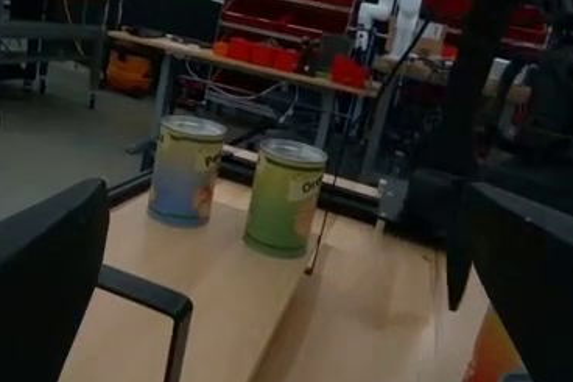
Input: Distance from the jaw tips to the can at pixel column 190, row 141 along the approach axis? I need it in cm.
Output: 35.7
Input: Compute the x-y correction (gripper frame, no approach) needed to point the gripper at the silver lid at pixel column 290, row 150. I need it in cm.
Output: right 2.7; down 13.7
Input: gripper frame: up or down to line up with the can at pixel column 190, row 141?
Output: down
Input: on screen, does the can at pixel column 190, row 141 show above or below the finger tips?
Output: above
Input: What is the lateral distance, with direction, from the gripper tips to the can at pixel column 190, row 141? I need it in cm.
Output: left 7.0
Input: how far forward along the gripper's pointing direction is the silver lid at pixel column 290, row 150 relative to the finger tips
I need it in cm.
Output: 35.3
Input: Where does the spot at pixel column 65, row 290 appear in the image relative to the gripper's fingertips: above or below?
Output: below
